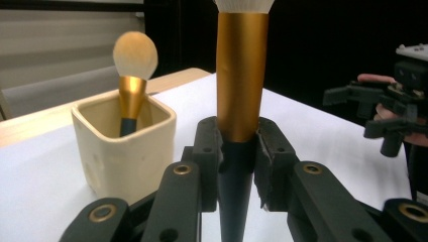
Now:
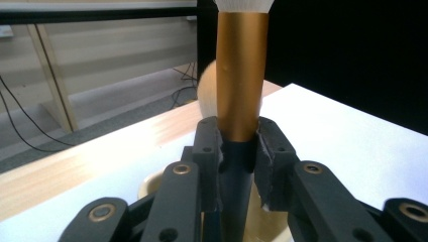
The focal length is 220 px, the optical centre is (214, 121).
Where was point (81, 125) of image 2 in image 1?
hidden
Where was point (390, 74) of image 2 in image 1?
[302, 66]
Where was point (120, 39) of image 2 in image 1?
[63, 32]
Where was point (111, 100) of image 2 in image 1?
[55, 96]
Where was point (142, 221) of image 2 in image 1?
on the gripper
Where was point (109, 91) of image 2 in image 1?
[52, 87]
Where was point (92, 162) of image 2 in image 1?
[36, 128]
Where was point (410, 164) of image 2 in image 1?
[292, 123]
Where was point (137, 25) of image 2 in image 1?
[82, 19]
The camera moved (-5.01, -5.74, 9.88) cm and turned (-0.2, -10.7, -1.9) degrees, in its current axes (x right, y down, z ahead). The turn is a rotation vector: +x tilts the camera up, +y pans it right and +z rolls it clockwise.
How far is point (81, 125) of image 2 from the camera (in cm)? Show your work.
Same point in image 1: hidden, so can't triangulate
Depth ≈ 137.4 cm
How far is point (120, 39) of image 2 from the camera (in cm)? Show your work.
Same point in image 1: (63, 32)
Lens distortion: small
Without the rotation = (63, 32) rotated by (0.2, 10.7, 1.9) degrees = (120, 36)
Shift in y = 36 − 39 = -3 px, too small to triangulate
Depth ≈ 127.1 cm
